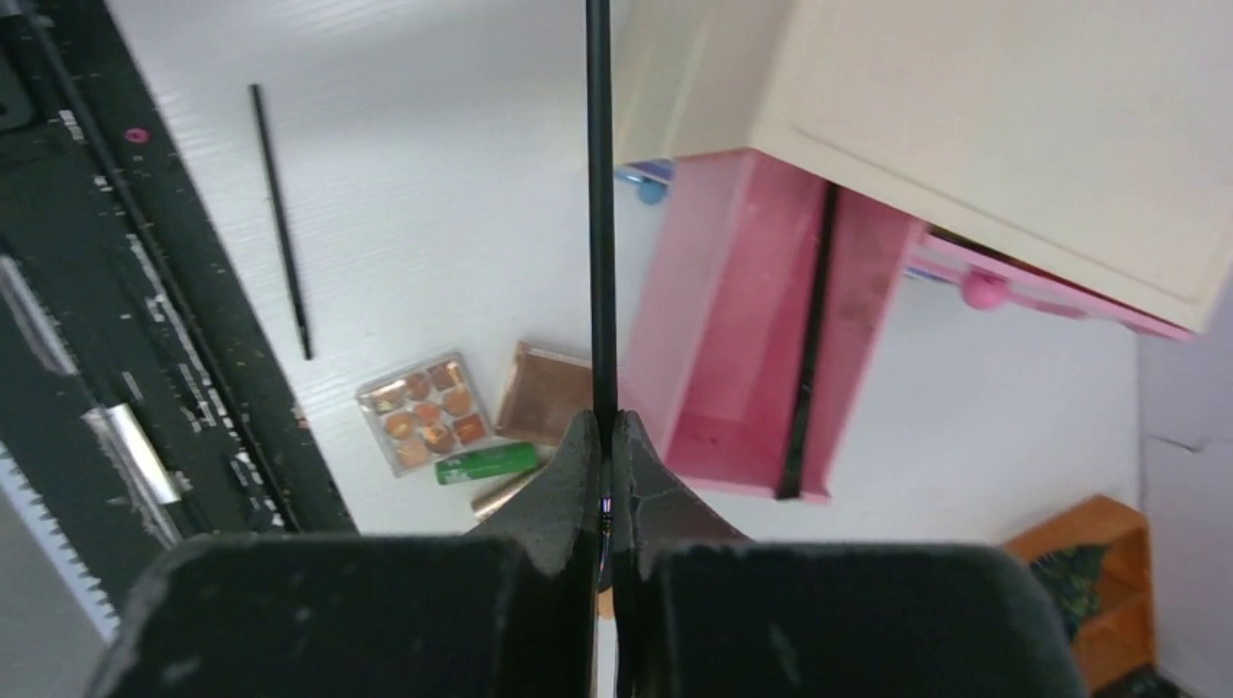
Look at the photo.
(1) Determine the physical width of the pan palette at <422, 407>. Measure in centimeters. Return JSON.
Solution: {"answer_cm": 7}
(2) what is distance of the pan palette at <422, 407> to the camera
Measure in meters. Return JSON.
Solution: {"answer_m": 0.42}
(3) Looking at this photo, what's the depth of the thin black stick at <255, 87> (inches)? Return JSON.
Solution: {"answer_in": 14}
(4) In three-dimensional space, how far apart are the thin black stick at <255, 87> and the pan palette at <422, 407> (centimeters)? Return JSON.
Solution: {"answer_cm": 21}
